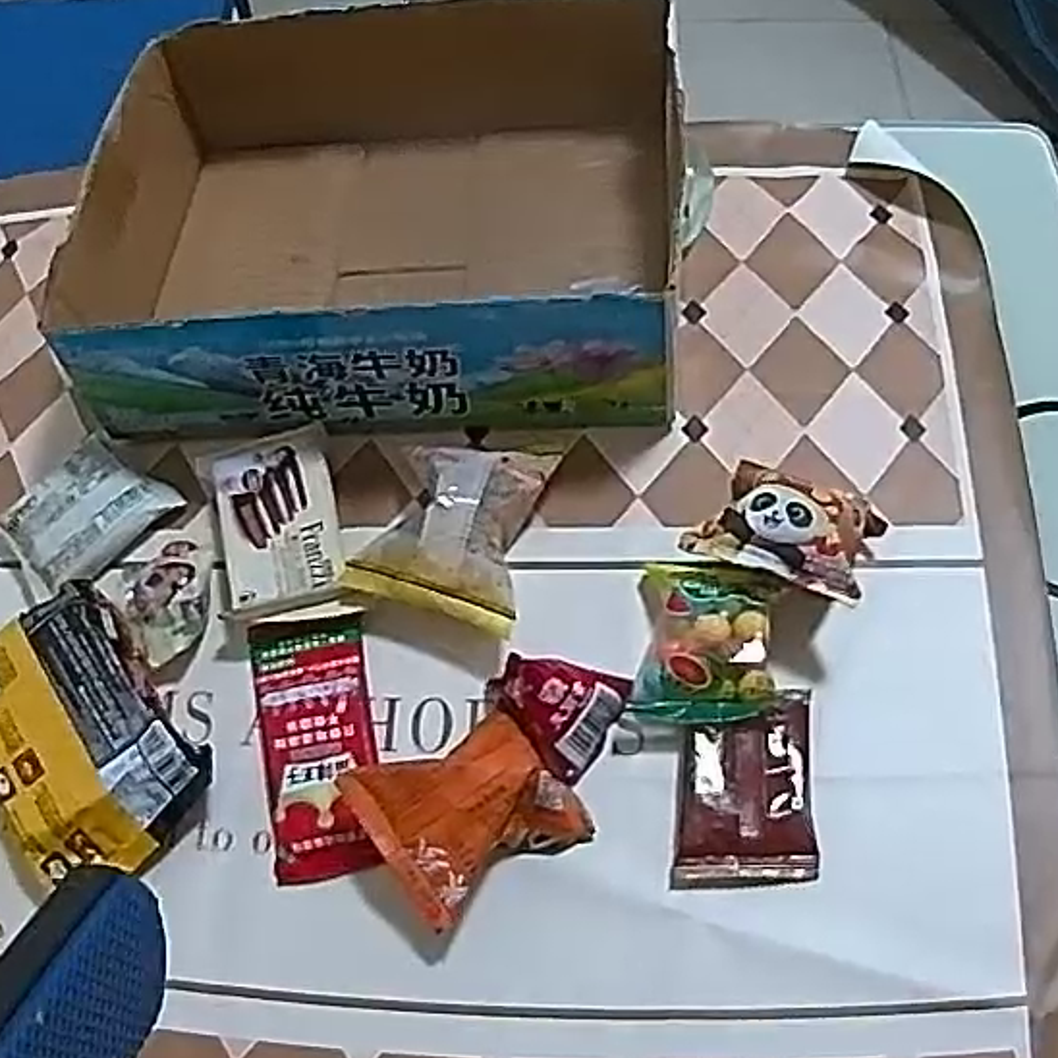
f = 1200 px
The panda packet at [794, 528], as compared with the large yellow-black bag at [70, 730], is found further to the right in the image.
Toward the dark red bar, the open cardboard box at [379, 209] must move in the image in this vertical direction: down.
The panda packet at [794, 528], when compared with the orange packet at [456, 817] in the photo, sits on the right.
Left/right direction to push the panda packet at [794, 528] to the red packet at [315, 759]: left.
Looking at the image, the large yellow-black bag at [70, 730] is positioned relative to the open cardboard box at [379, 209] in this vertical direction: down.
In image terms, the vertical direction the open cardboard box at [379, 209] must move to reach the red packet at [315, 759] is down.
Moving the open cardboard box at [379, 209] over to the panda packet at [794, 528] requires a horizontal shift in the frame to the right.
